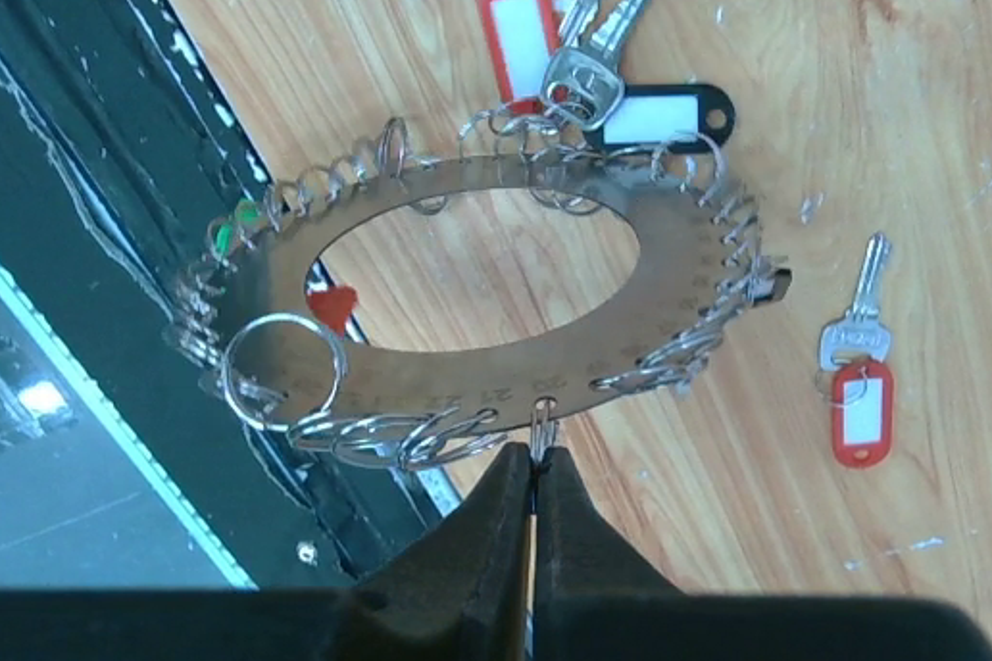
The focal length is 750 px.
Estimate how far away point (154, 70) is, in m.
0.249
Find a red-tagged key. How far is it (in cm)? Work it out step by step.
Pixel: (864, 385)
Endpoints: (833, 414), (891, 414)
Size in the image = 891 - 833 = 58 px
Actual size ~ 2.2 cm
Depth = focal length * actual size / size in the image = 750 * 2.2 / 58 = 28.4 cm
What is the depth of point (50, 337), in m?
0.301
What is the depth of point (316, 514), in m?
0.332
